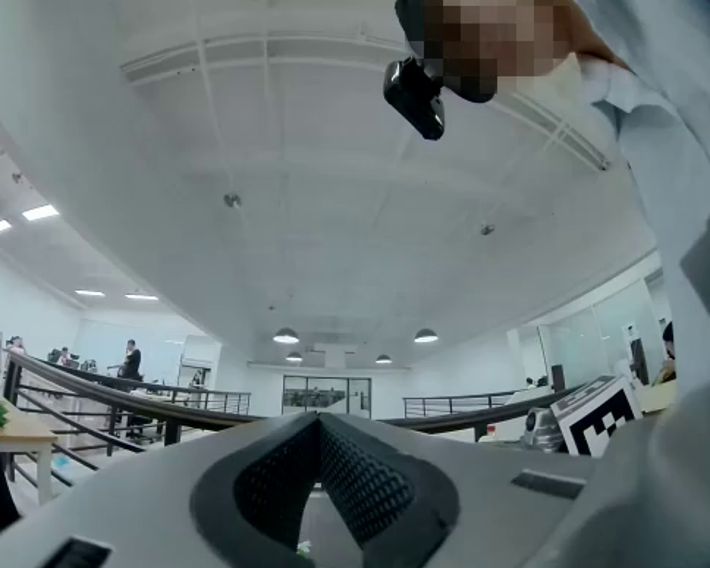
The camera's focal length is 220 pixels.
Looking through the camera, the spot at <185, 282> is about 2700 millimetres away.
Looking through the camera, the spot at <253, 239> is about 3549 millimetres away.
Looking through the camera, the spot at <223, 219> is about 3081 millimetres away.
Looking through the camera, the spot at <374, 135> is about 2261 millimetres away.
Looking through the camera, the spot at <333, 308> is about 5992 millimetres away.
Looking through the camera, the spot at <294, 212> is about 3145 millimetres away.
